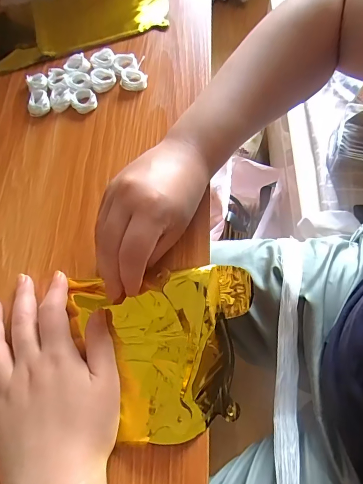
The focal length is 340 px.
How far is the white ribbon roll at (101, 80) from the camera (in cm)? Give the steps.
Opposite edges: (90, 80), (116, 80)
True size ≈ 3.0 cm
Apparent size = 116 - 90 = 26 px
Depth = focal length * true size / apparent size = 340 * 3.0 / 26 = 39.2 cm
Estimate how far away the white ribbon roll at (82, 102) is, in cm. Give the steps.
Opposite edges: (70, 101), (97, 101)
True size ≈ 3.0 cm
Apparent size = 97 - 70 = 27 px
Depth = focal length * true size / apparent size = 340 * 3.0 / 27 = 37.8 cm
